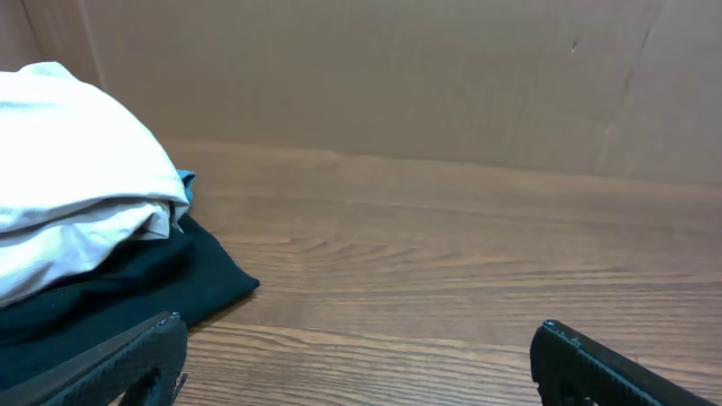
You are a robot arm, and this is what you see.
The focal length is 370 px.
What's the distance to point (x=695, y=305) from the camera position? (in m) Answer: 0.359 meters.
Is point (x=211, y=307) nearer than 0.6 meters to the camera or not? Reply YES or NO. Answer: YES.
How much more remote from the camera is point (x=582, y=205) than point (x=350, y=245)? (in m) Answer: 0.118 meters.
